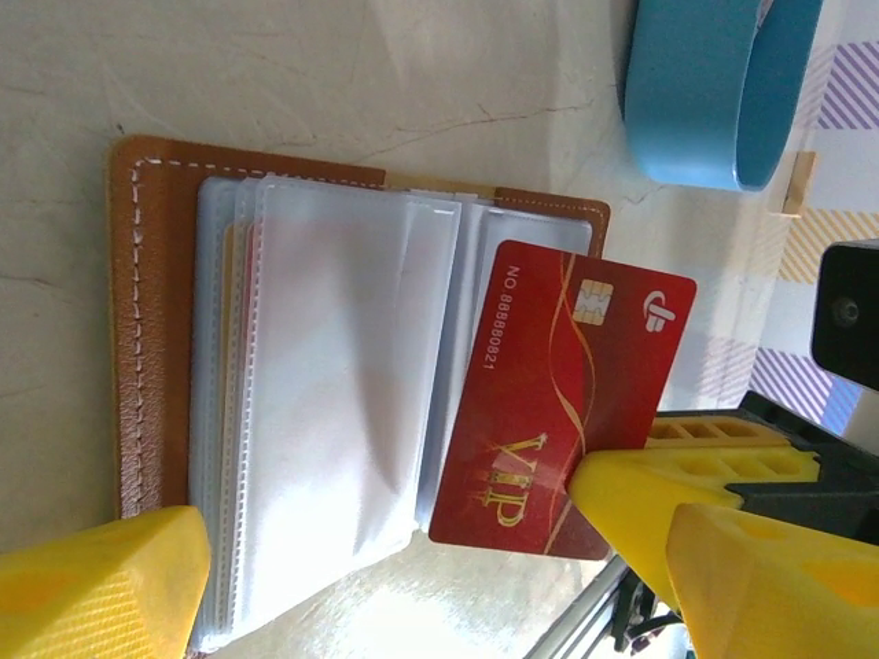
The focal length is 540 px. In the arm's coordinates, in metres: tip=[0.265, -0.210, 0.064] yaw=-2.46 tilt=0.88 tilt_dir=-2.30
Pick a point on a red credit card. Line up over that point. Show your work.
Red credit card: pixel (578, 337)
Going straight down, the gripper lands at: (308, 464)
Gap right in the image ≈ 0.063 m
Gap up in the image ≈ 0.017 m
Image right, in the arm's axes = (cos(yaw), sin(yaw)) = (cos(-2.46), sin(-2.46)) = (-0.777, -0.630)
Image up, in the arm's axes = (-sin(yaw), cos(yaw)) = (0.630, -0.777)
Move = gap right · image right + gap up · image up = 0.063 · (-0.777, -0.630) + 0.017 · (0.630, -0.777) = (-0.038, -0.053) m
New position = tip + move = (0.265, -0.210) + (-0.038, -0.053) = (0.227, -0.263) m
Distance to move = √((-0.038)² + (-0.053)²) = 0.065 m
Already lined up (within 0.02 m)? 0.065 ≥ 0.02, so no
